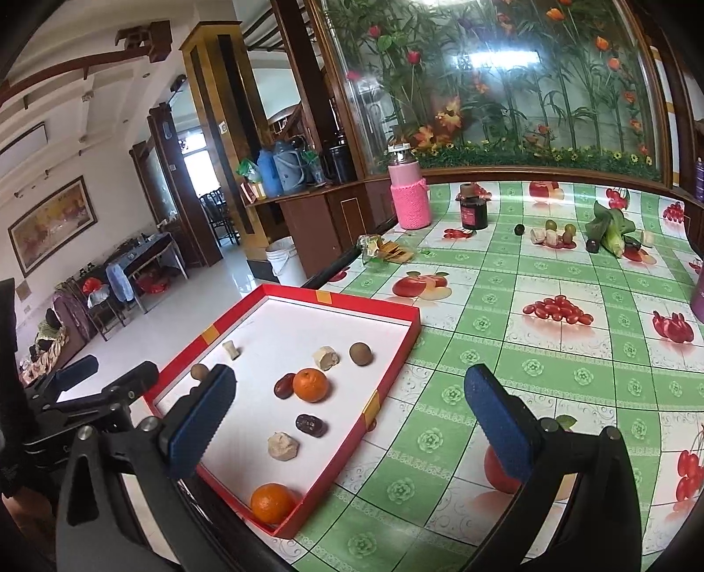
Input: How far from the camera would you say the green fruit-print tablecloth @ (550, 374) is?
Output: 0.193 meters
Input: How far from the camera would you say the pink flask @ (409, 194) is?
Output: 0.524 meters
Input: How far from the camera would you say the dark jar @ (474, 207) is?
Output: 0.474 meters
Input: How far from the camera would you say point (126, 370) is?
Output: 1.718 meters
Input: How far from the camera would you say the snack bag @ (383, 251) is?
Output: 0.463 meters
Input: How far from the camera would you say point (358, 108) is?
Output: 1.299 meters
